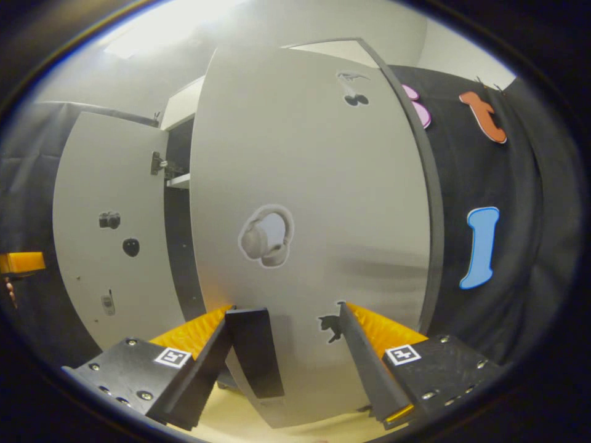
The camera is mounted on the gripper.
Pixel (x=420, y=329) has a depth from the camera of 199 millimetres.
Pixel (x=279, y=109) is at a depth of 164 millimetres.
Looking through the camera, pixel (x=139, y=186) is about 314 millimetres away.
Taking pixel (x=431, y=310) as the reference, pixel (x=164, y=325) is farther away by 115 millimetres.
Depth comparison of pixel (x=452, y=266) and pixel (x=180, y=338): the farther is pixel (x=452, y=266).
